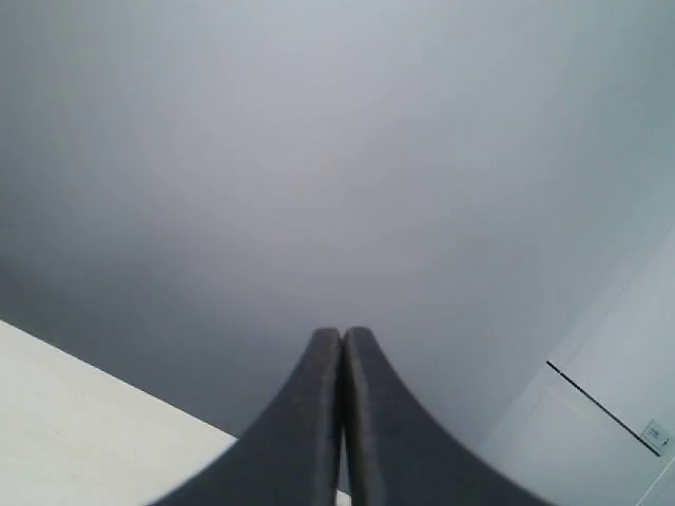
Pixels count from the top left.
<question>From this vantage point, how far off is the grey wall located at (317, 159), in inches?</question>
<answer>That's 37.8in.</answer>
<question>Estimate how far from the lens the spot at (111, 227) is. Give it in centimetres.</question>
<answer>Close to 91.9cm.</answer>
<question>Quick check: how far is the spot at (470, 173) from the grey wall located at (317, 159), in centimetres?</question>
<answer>I get 29.9cm.</answer>
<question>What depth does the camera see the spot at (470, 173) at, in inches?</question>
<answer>Roughly 39.7in from the viewpoint.</answer>
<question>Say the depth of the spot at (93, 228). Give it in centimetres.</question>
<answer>I'd say 91.3cm.</answer>
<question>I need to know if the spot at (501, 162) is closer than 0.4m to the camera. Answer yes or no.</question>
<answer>No.</answer>
